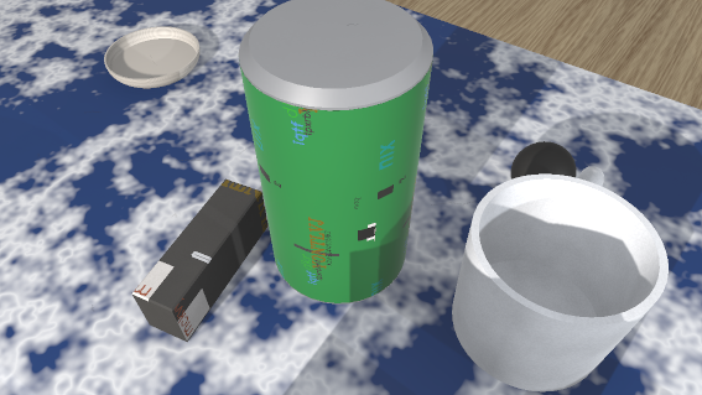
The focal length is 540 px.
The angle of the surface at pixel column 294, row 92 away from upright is 45°.
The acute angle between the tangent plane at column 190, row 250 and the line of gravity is 90°.
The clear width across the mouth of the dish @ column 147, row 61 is 6 cm.
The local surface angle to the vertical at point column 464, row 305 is 2°.
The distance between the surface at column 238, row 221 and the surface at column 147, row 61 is 19 cm.
